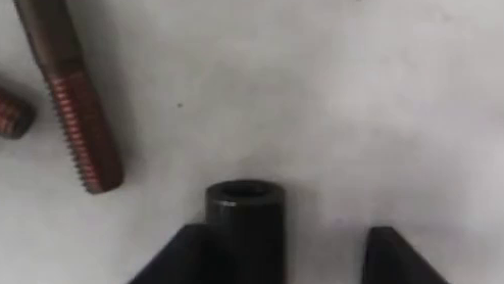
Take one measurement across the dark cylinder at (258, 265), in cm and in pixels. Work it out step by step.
Physical size ≈ 1.5 cm
Endpoints: (214, 267), (285, 265)
Size in pixels = √((285 − 214)² + (267 − 265)²) = 71 px
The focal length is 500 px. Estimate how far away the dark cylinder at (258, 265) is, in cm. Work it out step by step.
Distance from the camera = focal length × physical size / size in pixels = 500 × 1.5 / 71 = 10.6 cm
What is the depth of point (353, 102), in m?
0.114
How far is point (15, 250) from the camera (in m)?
0.117
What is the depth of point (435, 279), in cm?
9.2
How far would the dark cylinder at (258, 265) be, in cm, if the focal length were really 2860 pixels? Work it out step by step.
Distance from the camera = focal length × physical size / size in pixels = 2860 × 1.5 / 71 = 60.4 cm
